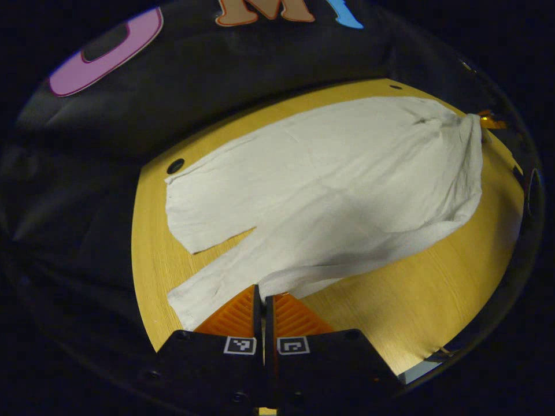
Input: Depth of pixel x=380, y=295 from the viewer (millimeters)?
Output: 147 millimeters
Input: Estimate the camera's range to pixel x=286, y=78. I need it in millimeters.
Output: 338 millimeters
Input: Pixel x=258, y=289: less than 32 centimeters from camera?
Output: yes
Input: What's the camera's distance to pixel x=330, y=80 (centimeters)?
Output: 38.4 centimeters
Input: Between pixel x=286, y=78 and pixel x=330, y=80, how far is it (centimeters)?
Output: 14.6 centimeters
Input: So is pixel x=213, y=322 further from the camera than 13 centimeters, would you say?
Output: no
